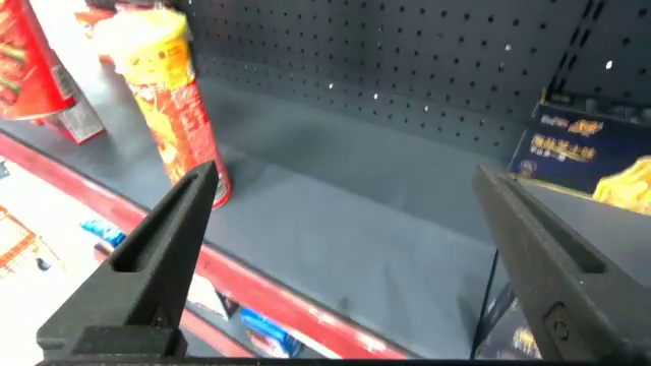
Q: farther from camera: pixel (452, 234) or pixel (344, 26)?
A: pixel (344, 26)
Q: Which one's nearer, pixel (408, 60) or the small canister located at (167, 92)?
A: the small canister located at (167, 92)
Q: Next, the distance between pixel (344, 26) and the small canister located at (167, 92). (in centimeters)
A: ~25.1 cm
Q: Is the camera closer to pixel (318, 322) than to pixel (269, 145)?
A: yes
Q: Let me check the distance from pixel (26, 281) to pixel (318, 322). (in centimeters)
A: ~163.8 cm
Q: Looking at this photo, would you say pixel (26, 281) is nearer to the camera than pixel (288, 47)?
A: no
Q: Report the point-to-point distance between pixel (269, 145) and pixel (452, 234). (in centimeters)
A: ~27.0 cm
